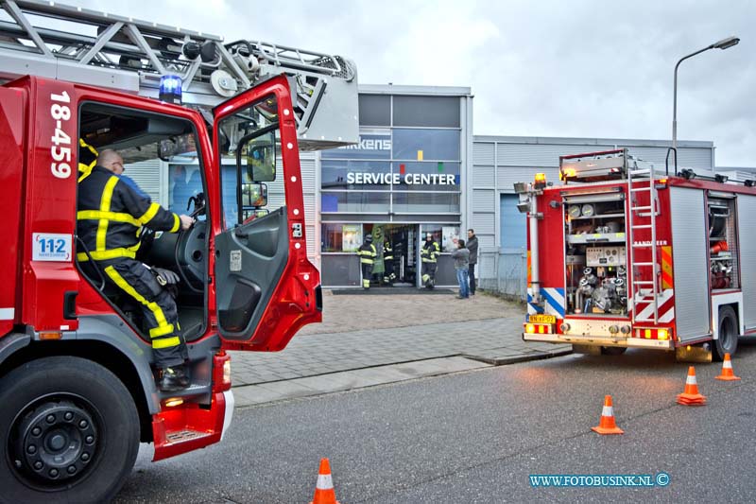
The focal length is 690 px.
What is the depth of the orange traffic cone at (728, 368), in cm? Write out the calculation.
Edge pixels: (728, 353), (728, 381)
Physical size ≈ 35.1 cm
Size in the image = 381 − 353 = 28 px
Distance = focal length × physical size ÷ size in the image = 690 × 35.1 ÷ 28 = 865.0 cm
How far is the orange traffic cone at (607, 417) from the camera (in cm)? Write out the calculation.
Edge pixels: (607, 394), (607, 435)
Physical size ≈ 35.5 cm
Size in the image = 435 − 394 = 41 px
Distance = focal length × physical size ÷ size in the image = 690 × 35.5 ÷ 41 = 597.4 cm
